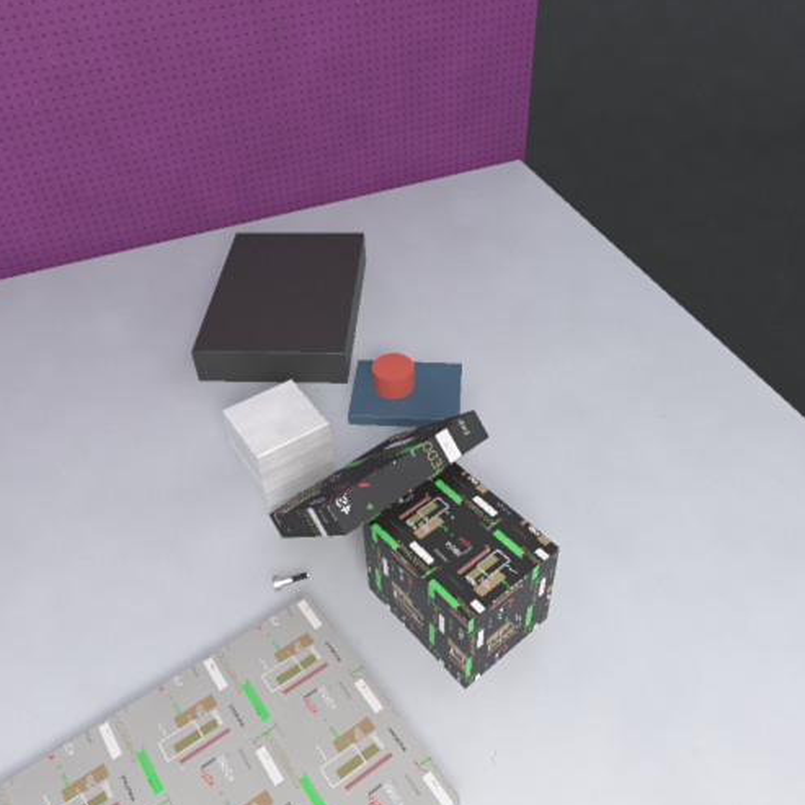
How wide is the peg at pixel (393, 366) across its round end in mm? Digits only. 36
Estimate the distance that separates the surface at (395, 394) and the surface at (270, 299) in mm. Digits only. 164
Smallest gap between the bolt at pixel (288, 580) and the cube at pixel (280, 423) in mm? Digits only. 66
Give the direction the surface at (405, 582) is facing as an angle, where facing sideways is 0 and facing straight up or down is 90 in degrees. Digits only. 0
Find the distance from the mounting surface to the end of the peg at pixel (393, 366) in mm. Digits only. 21
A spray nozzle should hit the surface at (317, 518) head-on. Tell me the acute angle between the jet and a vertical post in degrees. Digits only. 90
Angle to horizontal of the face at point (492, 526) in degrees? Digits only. 0
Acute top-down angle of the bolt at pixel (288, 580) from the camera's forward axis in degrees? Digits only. 74
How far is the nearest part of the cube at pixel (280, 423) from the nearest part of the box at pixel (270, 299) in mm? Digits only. 58
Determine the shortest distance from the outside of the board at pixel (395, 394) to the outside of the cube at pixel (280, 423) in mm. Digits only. 37
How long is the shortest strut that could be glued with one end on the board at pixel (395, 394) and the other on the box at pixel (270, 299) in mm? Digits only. 7
